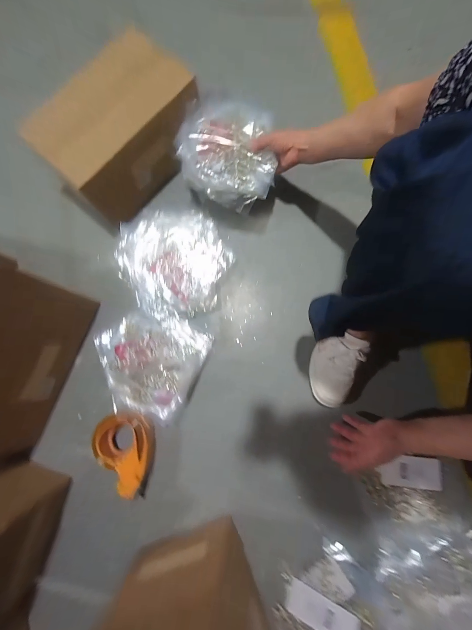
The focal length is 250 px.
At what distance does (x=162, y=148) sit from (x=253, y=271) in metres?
0.352

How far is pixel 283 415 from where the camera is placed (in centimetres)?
57.6

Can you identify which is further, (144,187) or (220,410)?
(144,187)

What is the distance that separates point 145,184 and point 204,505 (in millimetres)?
754

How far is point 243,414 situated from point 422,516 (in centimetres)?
41.2

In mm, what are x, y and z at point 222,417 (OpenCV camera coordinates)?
(-30, 233, 570)

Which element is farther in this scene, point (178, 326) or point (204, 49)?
point (204, 49)

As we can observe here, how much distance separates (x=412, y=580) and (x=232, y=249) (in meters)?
0.761

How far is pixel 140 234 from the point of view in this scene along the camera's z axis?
599 millimetres

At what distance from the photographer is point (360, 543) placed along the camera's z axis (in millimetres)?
498

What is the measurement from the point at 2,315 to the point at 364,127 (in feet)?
2.148

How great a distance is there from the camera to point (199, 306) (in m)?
0.601

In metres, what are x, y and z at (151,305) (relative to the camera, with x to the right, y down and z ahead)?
(-0.196, -0.023, 0.580)

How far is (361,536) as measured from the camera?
502 mm

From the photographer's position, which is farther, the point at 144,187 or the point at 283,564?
the point at 144,187

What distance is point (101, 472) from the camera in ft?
1.783

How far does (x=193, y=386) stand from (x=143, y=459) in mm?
169

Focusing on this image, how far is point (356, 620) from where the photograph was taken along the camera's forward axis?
17.83 inches

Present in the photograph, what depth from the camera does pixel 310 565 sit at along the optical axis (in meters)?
0.496

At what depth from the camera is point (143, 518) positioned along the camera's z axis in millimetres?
511

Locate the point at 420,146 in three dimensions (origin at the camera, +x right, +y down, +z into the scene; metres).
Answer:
(0.148, -0.136, 0.202)
